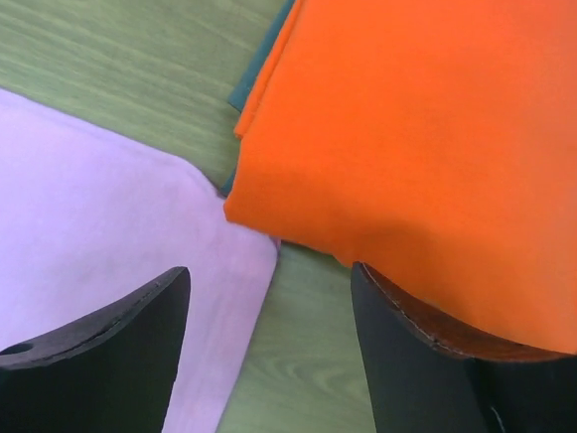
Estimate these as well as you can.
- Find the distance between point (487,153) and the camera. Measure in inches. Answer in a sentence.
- Point (487,153) sits 7 in from the camera.
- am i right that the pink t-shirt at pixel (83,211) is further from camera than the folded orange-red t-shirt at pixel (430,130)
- yes
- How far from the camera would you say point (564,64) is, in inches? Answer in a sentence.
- The z-distance from the camera to point (564,64) is 7 in.
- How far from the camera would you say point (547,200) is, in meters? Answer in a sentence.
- Looking through the camera, point (547,200) is about 0.18 m away.
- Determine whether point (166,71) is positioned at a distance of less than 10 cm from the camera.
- no
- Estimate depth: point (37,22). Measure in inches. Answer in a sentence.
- Measured from the camera, point (37,22) is 8 in away.
